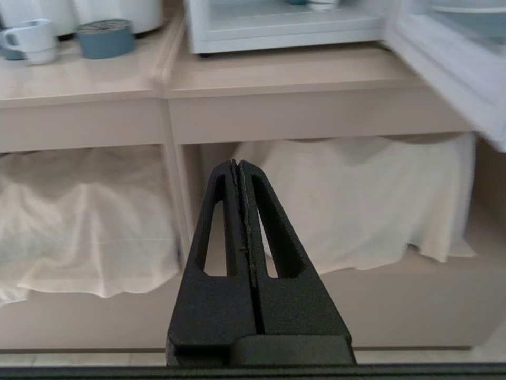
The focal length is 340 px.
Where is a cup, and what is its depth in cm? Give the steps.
Location: (36, 41)
Edge pixels: (11, 50), (54, 36)
Size in pixels = √((54 - 11)² + (50 - 36)²) = 45 px
True size ≈ 9.0 cm
Distance = focal length · true size / size in pixels = 340 · 9.0 / 45 = 68.0 cm
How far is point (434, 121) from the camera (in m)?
0.56
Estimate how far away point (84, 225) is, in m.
0.83
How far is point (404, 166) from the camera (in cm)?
73.4
